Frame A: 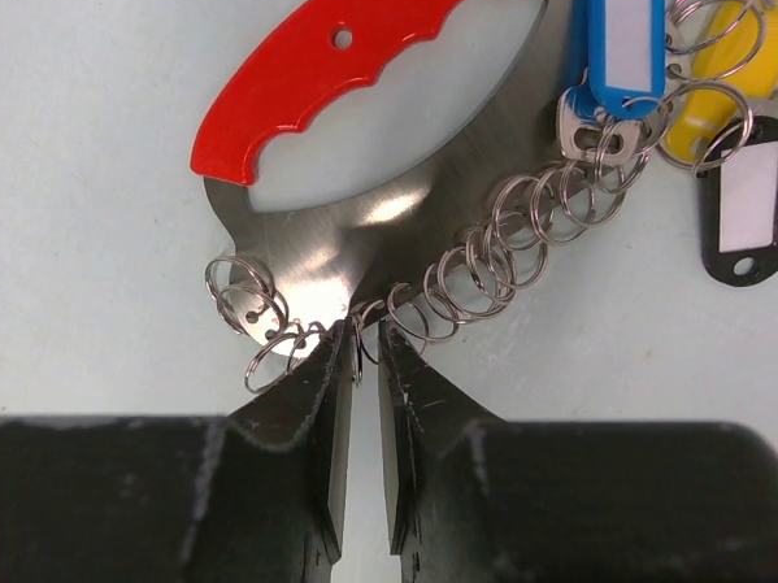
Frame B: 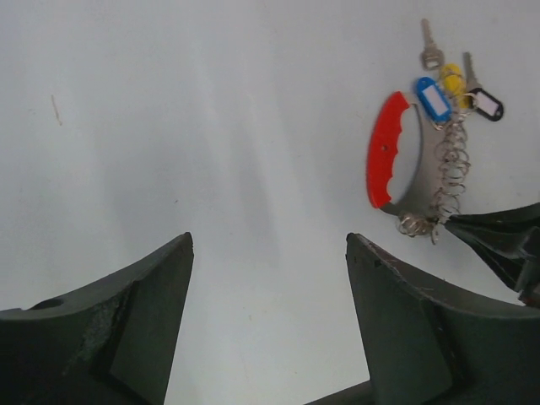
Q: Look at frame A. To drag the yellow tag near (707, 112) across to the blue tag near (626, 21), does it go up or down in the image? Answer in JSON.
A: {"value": "up"}
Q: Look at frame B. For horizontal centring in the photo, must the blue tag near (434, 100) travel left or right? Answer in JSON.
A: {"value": "left"}
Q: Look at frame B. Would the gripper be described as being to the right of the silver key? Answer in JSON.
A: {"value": false}
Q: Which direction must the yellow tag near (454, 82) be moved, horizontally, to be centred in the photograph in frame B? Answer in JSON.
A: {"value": "left"}
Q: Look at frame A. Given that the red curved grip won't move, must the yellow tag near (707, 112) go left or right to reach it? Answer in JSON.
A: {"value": "left"}
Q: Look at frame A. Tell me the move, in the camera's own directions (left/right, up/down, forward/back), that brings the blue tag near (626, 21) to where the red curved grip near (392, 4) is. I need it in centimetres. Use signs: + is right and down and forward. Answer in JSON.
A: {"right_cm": -6.3, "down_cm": -0.8, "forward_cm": 0.8}
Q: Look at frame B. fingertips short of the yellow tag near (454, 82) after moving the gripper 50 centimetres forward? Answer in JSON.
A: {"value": false}
